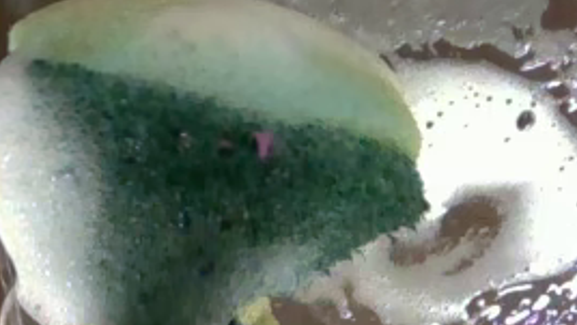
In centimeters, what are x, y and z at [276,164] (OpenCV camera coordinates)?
(-0.2, 0.0, 8.0)

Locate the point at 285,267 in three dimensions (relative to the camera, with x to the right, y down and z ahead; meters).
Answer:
(-0.001, 0.012, 0.082)

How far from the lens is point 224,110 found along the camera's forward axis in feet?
0.259

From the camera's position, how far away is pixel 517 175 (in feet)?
0.782

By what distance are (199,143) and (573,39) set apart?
0.179 meters

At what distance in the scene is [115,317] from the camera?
0.249ft

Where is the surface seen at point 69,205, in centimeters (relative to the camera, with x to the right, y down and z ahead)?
(-2.5, 0.5, 7.7)

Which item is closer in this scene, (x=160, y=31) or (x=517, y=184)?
(x=160, y=31)

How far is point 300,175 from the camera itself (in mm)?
81

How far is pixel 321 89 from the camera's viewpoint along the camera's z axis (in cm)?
8.5

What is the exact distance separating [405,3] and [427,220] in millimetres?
72

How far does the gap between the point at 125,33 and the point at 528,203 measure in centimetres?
18.8

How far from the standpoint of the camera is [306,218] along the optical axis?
3.22 inches

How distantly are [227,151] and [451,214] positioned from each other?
0.568 feet

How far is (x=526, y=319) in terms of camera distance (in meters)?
0.258

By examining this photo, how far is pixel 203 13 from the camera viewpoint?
8.6cm

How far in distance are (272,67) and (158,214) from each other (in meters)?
0.022

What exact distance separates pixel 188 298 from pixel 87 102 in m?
0.024

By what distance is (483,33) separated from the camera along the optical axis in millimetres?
221
